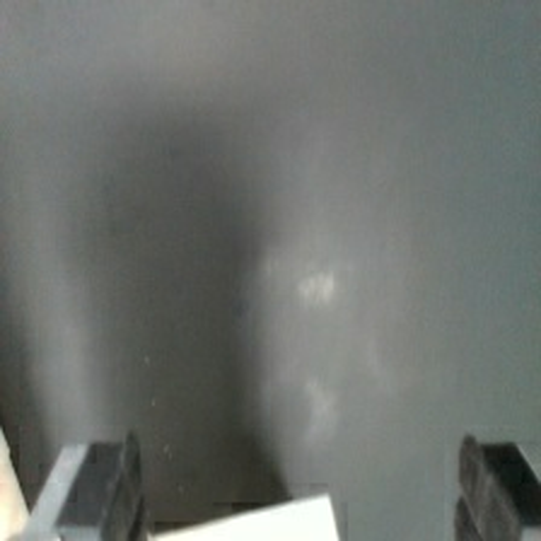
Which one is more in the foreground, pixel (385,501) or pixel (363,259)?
pixel (363,259)
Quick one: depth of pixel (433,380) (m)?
0.185 m
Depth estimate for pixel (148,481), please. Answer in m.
0.172 m
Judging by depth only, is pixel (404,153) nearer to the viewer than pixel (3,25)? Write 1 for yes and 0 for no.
0
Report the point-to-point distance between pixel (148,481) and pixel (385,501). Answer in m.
0.120 m
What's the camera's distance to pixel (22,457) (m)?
0.158 m
